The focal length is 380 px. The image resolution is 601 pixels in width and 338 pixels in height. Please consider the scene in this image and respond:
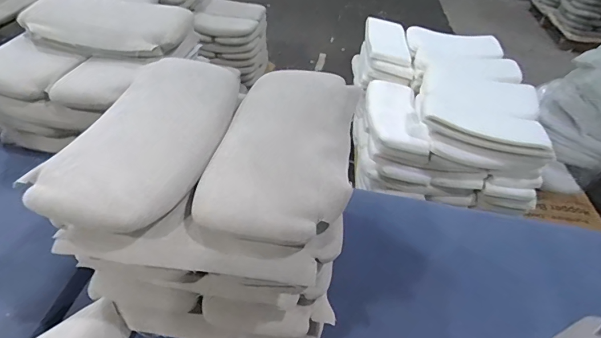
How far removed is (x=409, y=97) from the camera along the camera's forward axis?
66.27 inches

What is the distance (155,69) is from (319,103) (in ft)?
1.194

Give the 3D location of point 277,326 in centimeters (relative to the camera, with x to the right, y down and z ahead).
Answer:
(-3.9, 25.9, 63.7)

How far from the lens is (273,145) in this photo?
0.626 m

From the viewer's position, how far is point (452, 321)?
817mm

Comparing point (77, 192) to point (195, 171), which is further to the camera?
point (195, 171)

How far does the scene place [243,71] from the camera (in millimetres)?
2445

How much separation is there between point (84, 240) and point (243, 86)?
1.985 meters

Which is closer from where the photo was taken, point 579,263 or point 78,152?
point 78,152

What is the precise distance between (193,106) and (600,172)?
2.025 metres

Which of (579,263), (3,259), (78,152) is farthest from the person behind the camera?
(579,263)

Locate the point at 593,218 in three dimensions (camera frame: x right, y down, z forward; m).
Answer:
(1.368, 0.230, 1.862)

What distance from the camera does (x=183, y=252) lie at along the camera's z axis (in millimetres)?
558

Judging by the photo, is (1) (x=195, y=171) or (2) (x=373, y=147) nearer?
(1) (x=195, y=171)

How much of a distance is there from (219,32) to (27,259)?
1834 millimetres

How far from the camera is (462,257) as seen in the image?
37.18 inches

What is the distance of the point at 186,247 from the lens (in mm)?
560

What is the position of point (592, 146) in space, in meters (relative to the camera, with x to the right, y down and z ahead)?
(1.433, -0.114, 1.950)

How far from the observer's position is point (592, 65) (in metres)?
1.853

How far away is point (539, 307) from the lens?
2.867 feet

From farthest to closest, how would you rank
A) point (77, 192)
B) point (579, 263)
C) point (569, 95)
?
point (569, 95), point (579, 263), point (77, 192)

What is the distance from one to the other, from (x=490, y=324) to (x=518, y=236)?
26.7 cm

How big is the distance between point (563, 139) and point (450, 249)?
1.444m
